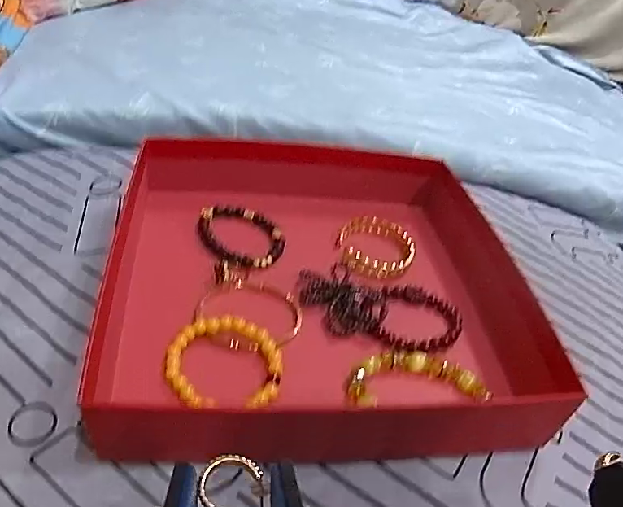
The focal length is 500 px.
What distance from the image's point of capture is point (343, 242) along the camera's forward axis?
1.202 feet

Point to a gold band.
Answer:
(376, 243)

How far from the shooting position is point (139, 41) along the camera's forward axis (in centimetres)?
61.0

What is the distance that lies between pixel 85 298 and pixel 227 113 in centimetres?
23.8

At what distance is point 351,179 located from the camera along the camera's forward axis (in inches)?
15.80

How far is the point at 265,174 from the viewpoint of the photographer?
38.7cm

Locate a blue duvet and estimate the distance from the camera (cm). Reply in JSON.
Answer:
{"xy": [313, 67], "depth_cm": 59.6}

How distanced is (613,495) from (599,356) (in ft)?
0.805

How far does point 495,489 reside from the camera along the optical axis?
0.225 meters

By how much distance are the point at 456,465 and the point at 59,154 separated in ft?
1.362

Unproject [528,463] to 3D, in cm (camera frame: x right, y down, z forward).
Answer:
(12.4, 10.8, 24.1)

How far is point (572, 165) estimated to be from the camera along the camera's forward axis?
536 mm

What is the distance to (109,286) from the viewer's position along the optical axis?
234 millimetres

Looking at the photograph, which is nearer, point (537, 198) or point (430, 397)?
point (430, 397)

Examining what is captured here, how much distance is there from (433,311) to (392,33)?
0.725 meters

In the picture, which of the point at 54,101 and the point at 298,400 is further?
the point at 54,101

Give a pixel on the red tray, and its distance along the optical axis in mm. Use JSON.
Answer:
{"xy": [313, 429], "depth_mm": 199}

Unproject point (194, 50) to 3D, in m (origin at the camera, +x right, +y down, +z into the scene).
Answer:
(-0.138, -0.266, 0.594)

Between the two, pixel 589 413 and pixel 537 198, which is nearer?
pixel 589 413

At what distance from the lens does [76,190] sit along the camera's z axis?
1.232 feet

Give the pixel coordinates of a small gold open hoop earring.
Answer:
(225, 489)
